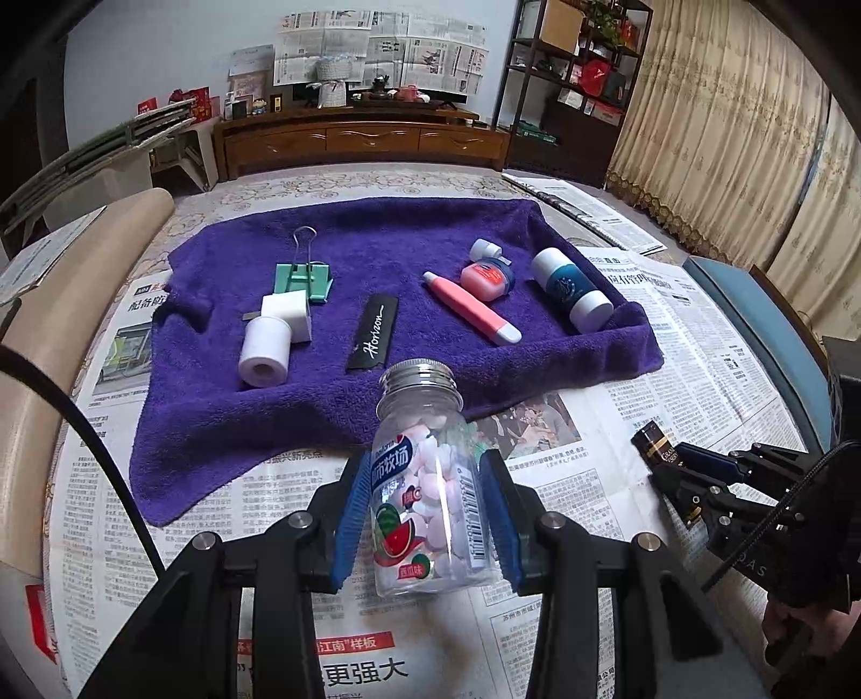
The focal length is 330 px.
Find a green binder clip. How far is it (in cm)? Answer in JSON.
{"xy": [302, 277], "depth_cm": 22.0}
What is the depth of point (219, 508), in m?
0.133
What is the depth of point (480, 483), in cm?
10.8
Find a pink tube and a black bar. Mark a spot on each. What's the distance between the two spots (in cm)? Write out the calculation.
Pink tube: at (471, 315), depth ≈ 22.5 cm
Black bar: at (374, 334), depth ≈ 19.8 cm
Difference in the image plane ≈ 6.5 cm
Depth difference = 22.5 − 19.8 = 2.7 cm
Straight-line distance = √(difference in the image plane² + depth difference²) = √(6.5² + 2.7²) = 7.0 cm
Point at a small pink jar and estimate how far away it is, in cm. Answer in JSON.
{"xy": [487, 277], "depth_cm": 23.9}
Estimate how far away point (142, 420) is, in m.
0.120
